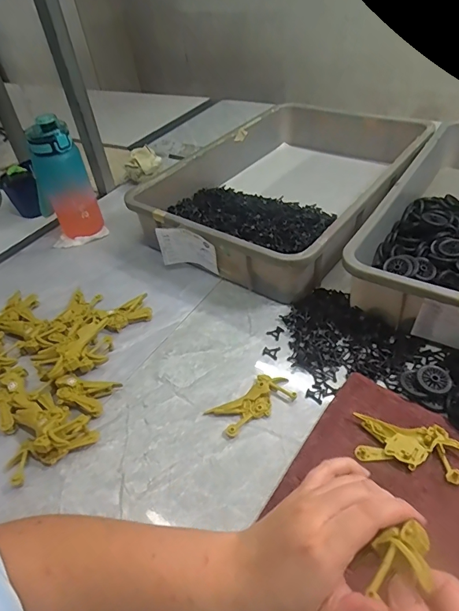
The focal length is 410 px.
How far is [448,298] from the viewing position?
0.464m

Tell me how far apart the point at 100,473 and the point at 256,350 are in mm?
240

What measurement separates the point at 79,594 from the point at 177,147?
1.041m

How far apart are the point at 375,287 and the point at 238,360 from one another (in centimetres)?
19.8

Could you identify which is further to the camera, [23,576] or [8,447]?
[8,447]

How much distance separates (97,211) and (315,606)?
2.385 feet

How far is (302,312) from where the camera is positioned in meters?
0.579

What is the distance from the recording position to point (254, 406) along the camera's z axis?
1.586 ft

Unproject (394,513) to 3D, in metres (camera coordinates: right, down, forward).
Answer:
(0.102, 0.128, 0.256)

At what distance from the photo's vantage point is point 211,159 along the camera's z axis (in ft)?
2.757

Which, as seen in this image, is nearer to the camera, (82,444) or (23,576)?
(23,576)

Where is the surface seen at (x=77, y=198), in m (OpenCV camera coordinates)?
(-0.288, -0.203, 0.782)

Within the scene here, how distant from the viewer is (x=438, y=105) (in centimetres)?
220.5

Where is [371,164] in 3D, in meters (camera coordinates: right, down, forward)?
(0.320, -0.318, 0.931)

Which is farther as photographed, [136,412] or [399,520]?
[136,412]

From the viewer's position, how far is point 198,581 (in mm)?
283

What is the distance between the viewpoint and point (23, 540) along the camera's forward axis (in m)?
0.317

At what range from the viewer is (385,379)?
1.633 ft

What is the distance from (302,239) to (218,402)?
1.025 feet

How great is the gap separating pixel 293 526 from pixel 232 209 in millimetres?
599

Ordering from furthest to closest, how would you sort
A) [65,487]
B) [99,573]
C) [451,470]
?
[65,487] → [451,470] → [99,573]

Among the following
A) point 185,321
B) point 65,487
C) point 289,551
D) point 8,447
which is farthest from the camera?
point 185,321

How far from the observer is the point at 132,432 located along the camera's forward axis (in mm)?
487
